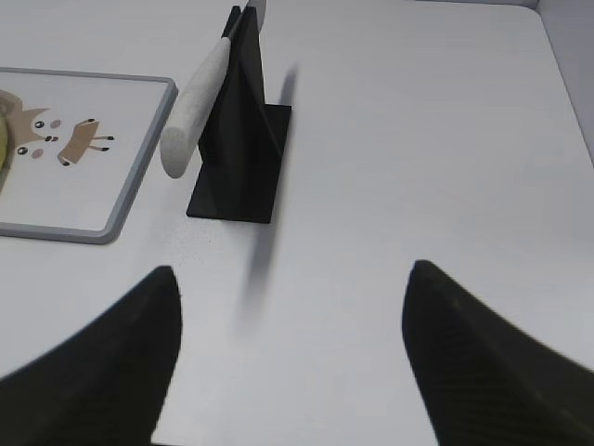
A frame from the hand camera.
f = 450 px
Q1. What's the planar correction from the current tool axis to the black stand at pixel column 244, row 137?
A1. 39mm to the left / 38mm down

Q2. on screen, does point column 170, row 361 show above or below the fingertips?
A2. below

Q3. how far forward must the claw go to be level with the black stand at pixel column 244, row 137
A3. 295mm

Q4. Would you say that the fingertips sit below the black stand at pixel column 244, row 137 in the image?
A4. yes

